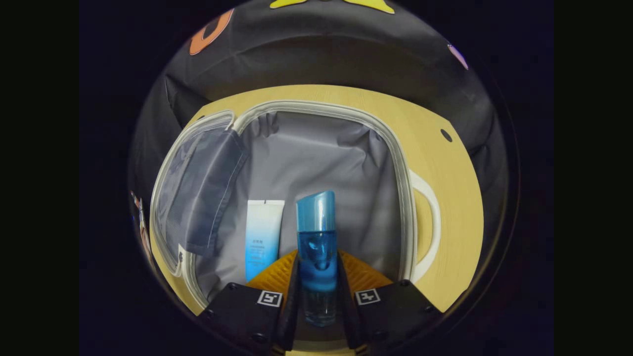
Operator: Distance, the white-and-blue tube at (262, 237) to the blue bottle at (317, 247)?
Robot: The white-and-blue tube at (262, 237) and the blue bottle at (317, 247) are 84 millimeters apart.
Operator: Distance, the surface at (360, 147) to the surface at (348, 288)?
Robot: The surface at (360, 147) and the surface at (348, 288) are 200 millimeters apart.
Operator: Distance, the surface at (339, 166) to the surface at (427, 89)?
Robot: The surface at (339, 166) and the surface at (427, 89) are 469 millimeters apart.
Operator: Distance, the surface at (276, 219) to the surface at (292, 126)?
Robot: The surface at (276, 219) and the surface at (292, 126) are 151 millimeters apart.
Operator: Camera-to-white-and-blue tube at (262, 237) range?
Robot: Relative to the camera, the white-and-blue tube at (262, 237) sits at a depth of 160 millimeters.
Operator: If you measured from the camera, would the surface at (243, 187) or the surface at (348, 288) be closer?
Robot: Depth-wise, of the surface at (243, 187) and the surface at (348, 288), the nearer is the surface at (348, 288).
Operator: Is the blue bottle at (317, 247) less than 60 millimeters from the camera? Write 1 for yes and 0 for no.
Robot: 0
